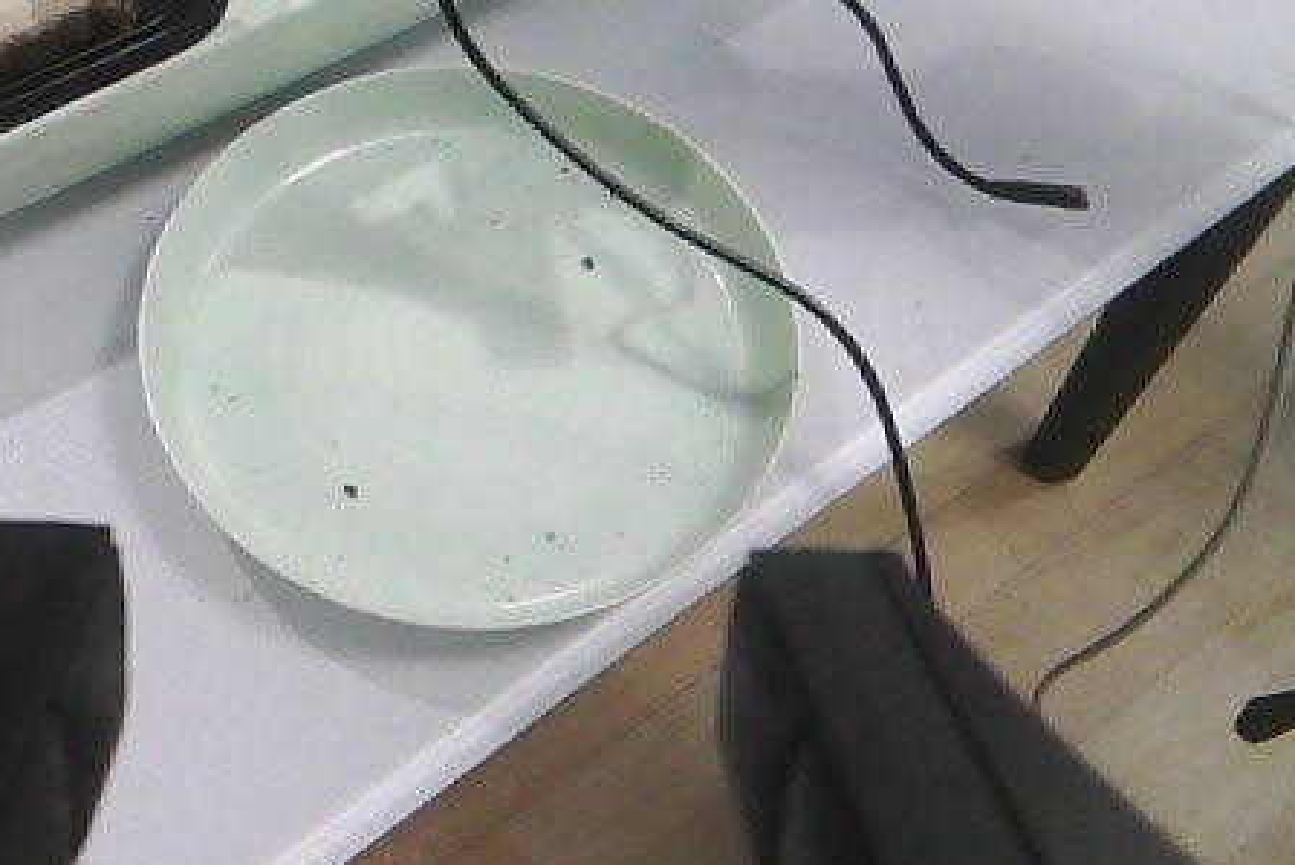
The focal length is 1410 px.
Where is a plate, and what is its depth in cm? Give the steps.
Pixel: (449, 386)
Edges: (193, 190), (689, 554)
Size in the image = √((689 − 193)² + (554 − 190)²) = 615 px
Real size ≈ 17.6 cm
Distance = focal length × real size ÷ size in the image = 1410 × 17.6 ÷ 615 = 40.4 cm
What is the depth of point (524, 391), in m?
0.401
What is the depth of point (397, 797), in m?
0.347
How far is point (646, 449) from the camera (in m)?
0.392
